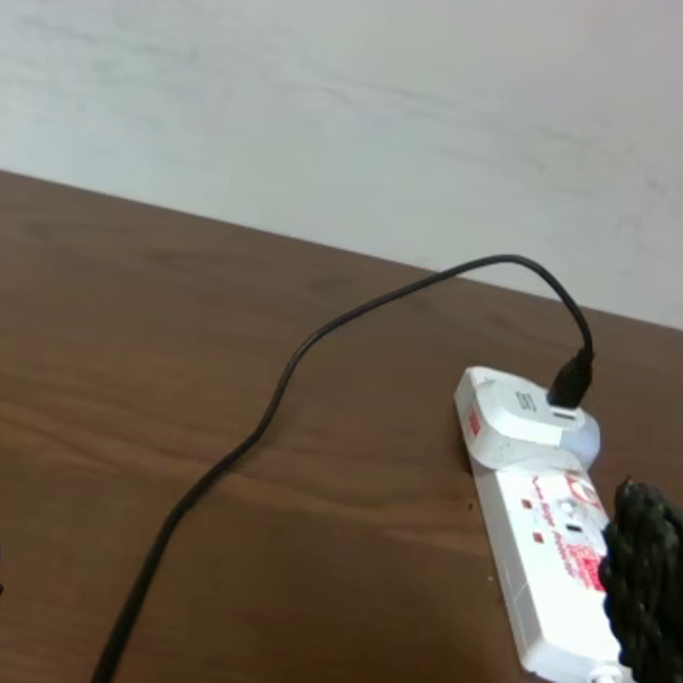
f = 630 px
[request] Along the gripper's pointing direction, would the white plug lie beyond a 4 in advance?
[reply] Yes.
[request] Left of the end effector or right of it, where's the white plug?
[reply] right
